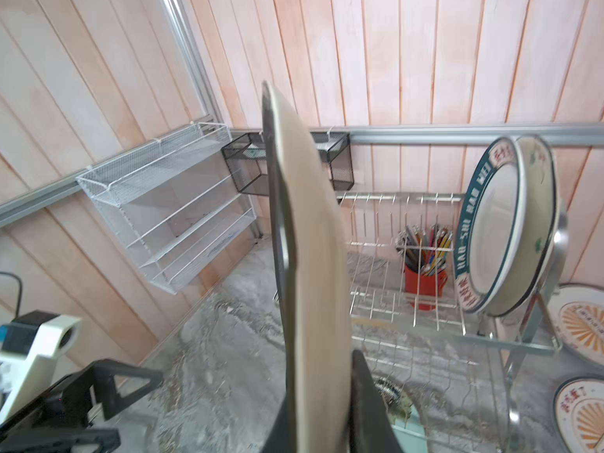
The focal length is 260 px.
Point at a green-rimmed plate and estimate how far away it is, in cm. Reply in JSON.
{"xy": [492, 215], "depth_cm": 34.2}
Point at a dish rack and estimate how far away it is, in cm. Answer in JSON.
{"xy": [179, 166], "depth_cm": 63.3}
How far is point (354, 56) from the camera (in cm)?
58.6
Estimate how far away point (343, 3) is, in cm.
54.2
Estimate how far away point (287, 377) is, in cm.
6.1
